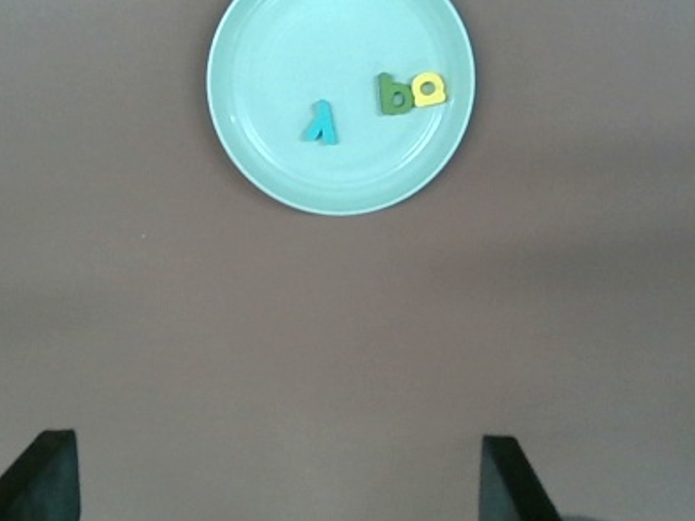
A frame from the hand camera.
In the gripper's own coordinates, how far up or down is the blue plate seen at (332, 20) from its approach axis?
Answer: up by 6.0 in
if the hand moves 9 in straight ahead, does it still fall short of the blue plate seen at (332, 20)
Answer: yes
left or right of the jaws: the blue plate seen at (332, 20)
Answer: right
